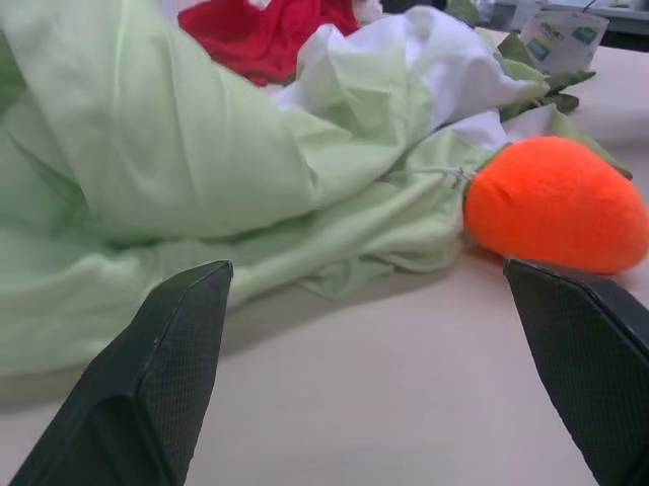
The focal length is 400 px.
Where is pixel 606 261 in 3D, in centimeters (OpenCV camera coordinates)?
(13.6, 0.8, 19.0)

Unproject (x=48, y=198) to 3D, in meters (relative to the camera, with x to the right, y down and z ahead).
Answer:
(-0.118, -0.020, 0.169)

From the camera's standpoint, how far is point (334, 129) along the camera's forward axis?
23.5cm

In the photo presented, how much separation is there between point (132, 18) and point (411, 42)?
0.189m

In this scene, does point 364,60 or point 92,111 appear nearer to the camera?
point 92,111

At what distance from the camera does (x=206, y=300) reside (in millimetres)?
82

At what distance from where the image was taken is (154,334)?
0.063m

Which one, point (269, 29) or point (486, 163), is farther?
point (269, 29)

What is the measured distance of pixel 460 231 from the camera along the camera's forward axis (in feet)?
0.717

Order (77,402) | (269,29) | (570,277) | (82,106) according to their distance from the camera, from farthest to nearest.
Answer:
(269,29)
(82,106)
(570,277)
(77,402)

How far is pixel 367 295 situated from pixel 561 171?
110mm

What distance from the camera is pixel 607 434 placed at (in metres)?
0.066

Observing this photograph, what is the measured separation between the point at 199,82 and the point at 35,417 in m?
0.140

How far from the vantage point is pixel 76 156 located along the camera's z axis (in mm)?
152

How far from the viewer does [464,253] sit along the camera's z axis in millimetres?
225

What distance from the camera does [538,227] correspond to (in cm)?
19.5

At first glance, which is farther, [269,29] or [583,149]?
[269,29]

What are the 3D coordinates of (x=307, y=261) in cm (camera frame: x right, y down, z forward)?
(-0.7, 0.8, 18.3)

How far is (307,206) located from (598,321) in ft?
0.449

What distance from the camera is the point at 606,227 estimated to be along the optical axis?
0.184m

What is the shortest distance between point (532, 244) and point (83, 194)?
21.3cm

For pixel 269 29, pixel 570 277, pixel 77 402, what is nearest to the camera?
pixel 77 402
